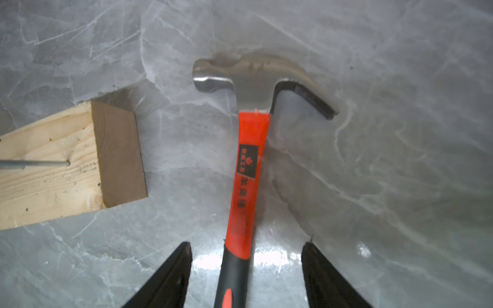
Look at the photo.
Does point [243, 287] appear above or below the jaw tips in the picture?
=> Below
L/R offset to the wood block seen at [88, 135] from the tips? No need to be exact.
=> Left: 12 cm
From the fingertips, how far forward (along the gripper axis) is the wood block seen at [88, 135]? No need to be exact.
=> Approx. 6 cm
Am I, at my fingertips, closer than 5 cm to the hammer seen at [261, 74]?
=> Nope
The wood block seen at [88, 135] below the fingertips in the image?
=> Nope
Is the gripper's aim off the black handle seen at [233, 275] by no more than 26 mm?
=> Nope
